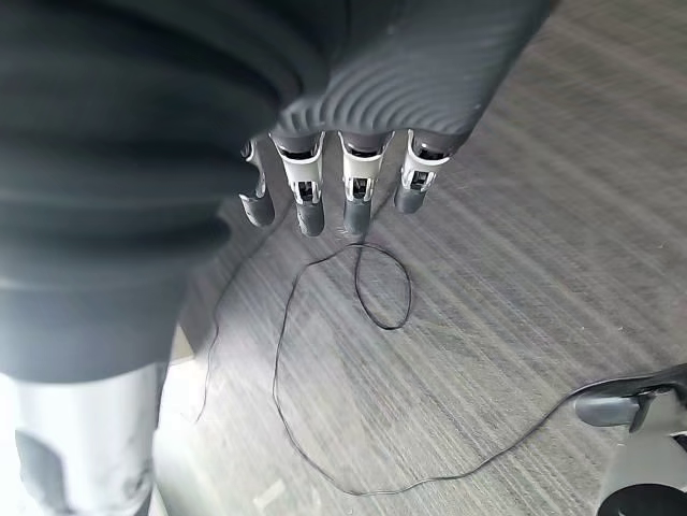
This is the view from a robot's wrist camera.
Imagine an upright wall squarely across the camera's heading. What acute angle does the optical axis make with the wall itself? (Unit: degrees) 39
